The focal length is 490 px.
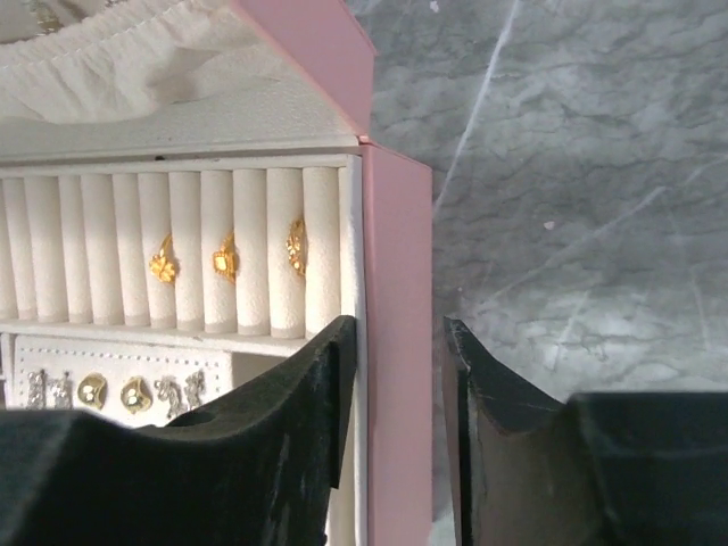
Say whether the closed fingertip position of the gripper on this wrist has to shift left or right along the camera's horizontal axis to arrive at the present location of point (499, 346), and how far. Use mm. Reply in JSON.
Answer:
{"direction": "right", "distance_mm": 50}

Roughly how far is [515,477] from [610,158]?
0.582 ft

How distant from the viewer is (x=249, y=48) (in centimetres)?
12.7

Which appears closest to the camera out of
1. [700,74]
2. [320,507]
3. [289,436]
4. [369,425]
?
[289,436]

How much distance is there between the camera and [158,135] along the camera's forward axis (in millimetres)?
175

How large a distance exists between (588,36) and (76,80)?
18.0 cm

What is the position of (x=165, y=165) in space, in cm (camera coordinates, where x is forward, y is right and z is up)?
(18.6, -7.1, 3.9)

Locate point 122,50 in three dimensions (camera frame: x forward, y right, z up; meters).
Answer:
(0.127, -0.059, 0.054)

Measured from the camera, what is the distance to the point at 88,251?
0.203 m

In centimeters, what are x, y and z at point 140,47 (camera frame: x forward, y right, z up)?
(12.5, -5.4, 5.5)

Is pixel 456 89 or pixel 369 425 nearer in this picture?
pixel 369 425

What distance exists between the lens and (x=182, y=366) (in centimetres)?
18.7

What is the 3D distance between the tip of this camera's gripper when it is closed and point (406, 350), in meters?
0.030

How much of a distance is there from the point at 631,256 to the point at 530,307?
47 mm

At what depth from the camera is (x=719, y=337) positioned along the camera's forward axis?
182 millimetres

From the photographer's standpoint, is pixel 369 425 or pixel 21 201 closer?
pixel 369 425

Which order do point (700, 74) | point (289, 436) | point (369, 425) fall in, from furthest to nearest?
point (700, 74) > point (369, 425) > point (289, 436)

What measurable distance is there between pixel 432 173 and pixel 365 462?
128 millimetres

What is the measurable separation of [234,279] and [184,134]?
0.168 ft

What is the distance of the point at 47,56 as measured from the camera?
0.438ft

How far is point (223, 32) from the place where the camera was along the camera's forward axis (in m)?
0.119

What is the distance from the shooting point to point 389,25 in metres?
0.221

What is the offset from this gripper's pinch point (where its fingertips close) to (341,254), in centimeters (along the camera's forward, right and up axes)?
(1.3, -1.8, 2.4)

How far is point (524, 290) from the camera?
210 millimetres

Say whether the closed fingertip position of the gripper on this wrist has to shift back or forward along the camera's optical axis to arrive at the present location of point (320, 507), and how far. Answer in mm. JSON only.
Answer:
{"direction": "back", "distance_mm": 38}

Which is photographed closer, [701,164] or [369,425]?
[369,425]

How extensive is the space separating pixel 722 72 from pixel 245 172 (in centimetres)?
18.3
